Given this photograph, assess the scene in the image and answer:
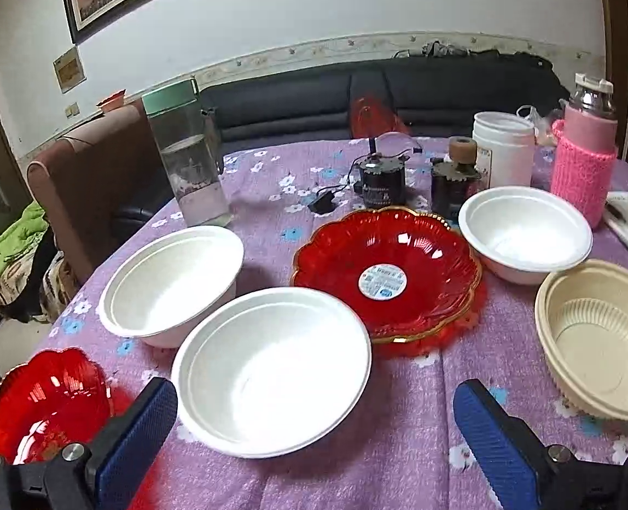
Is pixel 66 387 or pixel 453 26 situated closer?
pixel 66 387

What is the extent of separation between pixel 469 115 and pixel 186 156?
1255 millimetres

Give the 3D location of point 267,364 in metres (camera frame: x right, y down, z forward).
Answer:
(-0.036, 0.083, 0.245)

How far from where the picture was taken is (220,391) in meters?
0.222

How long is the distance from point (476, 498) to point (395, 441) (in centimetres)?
6.6

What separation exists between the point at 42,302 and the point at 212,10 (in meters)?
1.774

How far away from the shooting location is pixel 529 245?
0.961 ft

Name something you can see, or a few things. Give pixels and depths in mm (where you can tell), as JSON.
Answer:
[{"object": "red scalloped plate", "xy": [41, 414], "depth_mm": 213}, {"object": "purple flowered tablecloth", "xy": [374, 495], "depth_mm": 157}, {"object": "white jar", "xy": [503, 148], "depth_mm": 340}, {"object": "pink-sleeved flask", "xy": [585, 157], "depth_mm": 267}, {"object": "water bottle", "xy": [186, 157]}, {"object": "beige ribbed bowl", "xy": [610, 336]}]

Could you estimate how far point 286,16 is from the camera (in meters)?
1.364

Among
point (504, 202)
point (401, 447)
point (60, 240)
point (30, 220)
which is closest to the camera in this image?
point (401, 447)

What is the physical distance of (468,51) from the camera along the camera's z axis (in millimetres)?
1253

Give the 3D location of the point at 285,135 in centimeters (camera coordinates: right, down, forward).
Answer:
(-12.9, -54.2, 145.7)

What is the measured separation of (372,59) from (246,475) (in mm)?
1640

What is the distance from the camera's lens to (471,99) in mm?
1203

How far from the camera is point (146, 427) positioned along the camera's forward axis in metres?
0.078

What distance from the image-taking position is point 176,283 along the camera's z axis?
1.126 ft

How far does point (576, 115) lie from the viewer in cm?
25.8

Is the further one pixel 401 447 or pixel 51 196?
pixel 51 196
